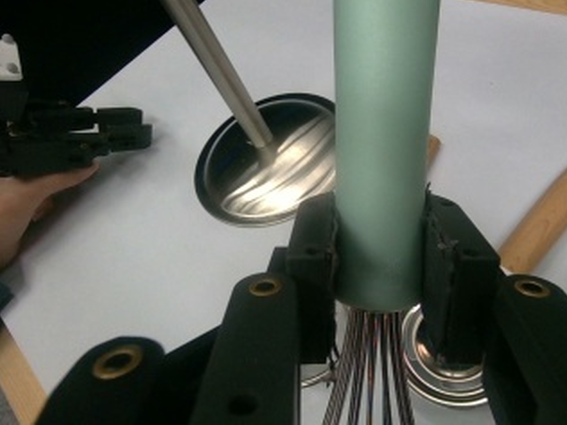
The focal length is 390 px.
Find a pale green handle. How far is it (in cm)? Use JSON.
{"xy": [386, 24], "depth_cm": 8.1}
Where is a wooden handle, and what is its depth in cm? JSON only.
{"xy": [539, 230], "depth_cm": 23.1}
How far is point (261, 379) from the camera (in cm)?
5.1
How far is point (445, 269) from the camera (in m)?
0.076
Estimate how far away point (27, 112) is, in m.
0.324
